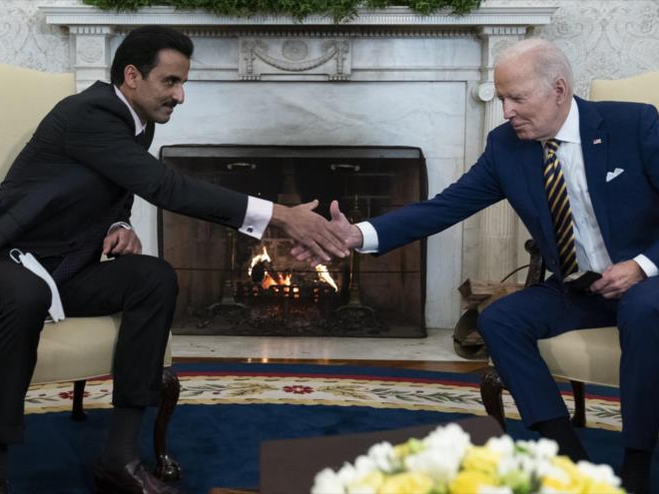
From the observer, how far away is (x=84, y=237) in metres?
2.57

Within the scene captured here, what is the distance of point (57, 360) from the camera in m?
2.35

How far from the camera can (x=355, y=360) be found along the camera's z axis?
415 centimetres

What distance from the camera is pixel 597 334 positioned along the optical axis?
2.38m

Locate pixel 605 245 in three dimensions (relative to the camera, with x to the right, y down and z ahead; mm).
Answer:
(709, -5, 2525)

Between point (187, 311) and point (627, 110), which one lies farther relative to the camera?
point (187, 311)

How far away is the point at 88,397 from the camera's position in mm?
3399

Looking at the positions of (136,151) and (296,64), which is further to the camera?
(296,64)

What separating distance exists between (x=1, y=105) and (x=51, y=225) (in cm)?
53

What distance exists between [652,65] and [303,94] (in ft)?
5.36

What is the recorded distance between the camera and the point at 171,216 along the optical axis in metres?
4.70

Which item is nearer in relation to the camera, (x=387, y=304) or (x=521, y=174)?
(x=521, y=174)

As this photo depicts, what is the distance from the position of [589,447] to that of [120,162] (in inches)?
62.4

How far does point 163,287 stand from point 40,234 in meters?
0.36

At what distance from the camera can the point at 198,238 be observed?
4738mm

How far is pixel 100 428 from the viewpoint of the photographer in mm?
3034

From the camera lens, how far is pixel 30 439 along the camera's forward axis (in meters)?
2.90

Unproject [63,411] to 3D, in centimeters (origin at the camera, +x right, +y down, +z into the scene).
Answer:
(-87, 54, 321)

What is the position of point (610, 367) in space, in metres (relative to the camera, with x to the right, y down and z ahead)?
(0.66, 0.28, 2.31)

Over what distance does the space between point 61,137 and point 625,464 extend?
1.61 m

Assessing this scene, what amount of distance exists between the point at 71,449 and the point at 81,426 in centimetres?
23
